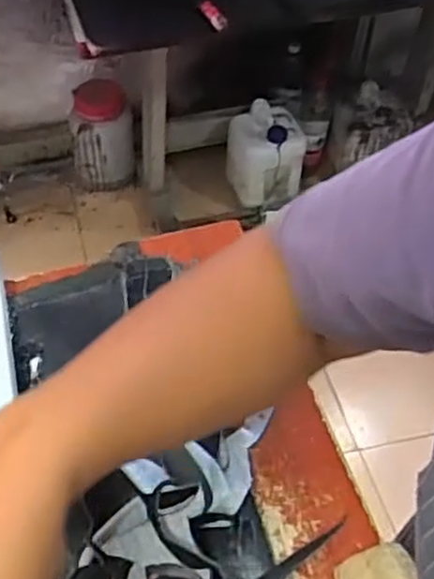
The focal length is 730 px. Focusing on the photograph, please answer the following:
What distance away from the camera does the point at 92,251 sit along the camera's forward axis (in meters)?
2.02

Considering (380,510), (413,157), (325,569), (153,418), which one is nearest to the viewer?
(413,157)

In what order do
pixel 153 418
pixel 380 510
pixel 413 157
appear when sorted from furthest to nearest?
pixel 380 510
pixel 153 418
pixel 413 157

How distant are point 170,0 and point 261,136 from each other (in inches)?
16.14

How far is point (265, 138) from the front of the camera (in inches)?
73.50

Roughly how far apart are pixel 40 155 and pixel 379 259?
196.7 cm

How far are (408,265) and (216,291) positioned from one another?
0.10 metres

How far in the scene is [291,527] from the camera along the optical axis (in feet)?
1.55

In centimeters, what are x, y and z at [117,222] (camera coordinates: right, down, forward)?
(-28.4, -19.1, 205.1)

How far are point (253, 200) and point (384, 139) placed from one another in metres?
0.36

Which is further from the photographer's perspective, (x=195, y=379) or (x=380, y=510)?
(x=380, y=510)

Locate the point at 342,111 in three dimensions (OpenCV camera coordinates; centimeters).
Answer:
(31.9, -46.0, 192.9)

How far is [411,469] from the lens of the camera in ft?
5.08

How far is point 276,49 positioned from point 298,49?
5.9 centimetres

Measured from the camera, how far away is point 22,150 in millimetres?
2137

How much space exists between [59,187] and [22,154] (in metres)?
0.18

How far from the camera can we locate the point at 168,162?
80.03 inches

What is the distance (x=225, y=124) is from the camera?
6.652 ft

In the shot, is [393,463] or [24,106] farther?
[24,106]

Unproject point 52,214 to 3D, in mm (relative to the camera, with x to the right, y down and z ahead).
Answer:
(-473, -217, 2044)

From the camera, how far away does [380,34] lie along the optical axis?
2.01m

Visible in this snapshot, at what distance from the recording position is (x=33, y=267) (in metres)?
2.02
